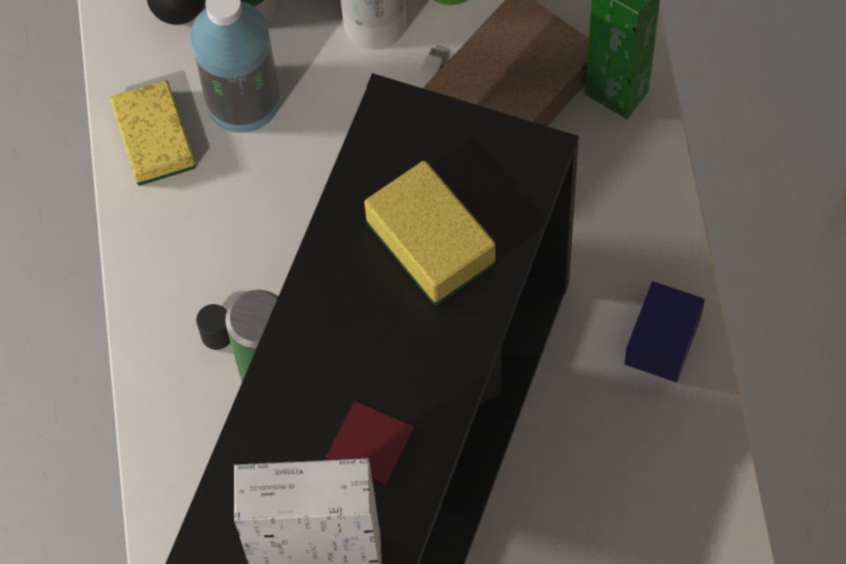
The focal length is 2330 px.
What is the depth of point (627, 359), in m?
2.048
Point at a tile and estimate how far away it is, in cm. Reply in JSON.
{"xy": [371, 441], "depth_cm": 173.6}
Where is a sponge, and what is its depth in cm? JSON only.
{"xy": [430, 233], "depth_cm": 176.5}
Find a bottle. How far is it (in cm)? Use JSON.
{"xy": [235, 65], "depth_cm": 205.8}
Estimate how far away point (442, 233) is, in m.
1.764
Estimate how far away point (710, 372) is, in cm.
205.8
